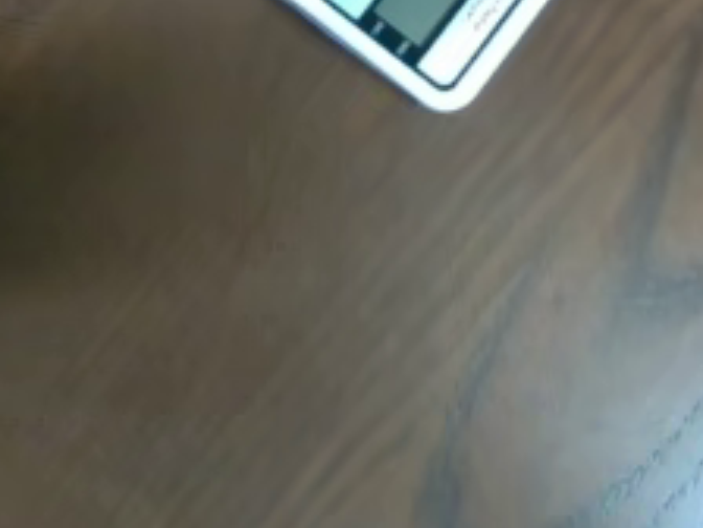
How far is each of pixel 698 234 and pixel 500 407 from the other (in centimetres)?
8.9

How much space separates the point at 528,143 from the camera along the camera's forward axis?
34.4 cm

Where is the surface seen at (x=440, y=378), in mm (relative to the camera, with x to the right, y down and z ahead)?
(31, 38, 342)

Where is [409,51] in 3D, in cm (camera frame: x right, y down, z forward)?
(2.0, -7.0, 33.1)

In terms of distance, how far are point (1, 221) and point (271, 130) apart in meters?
0.095

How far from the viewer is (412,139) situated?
13.65 inches

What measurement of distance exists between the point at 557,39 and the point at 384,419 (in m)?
0.142

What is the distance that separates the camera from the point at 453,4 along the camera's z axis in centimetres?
33.1

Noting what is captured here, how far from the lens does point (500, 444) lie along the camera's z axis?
34.0 centimetres

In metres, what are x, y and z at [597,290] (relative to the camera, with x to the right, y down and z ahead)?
(0.084, 0.009, 0.340)

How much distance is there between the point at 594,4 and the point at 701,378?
133mm

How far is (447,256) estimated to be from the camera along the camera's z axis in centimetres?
34.4

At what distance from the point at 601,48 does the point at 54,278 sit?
201 mm

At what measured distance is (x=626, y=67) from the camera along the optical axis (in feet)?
1.126

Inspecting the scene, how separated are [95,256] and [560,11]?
17.9cm

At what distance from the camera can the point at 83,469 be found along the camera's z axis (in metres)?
0.349

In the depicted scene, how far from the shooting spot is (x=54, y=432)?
0.350 metres

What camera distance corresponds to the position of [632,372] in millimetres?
338
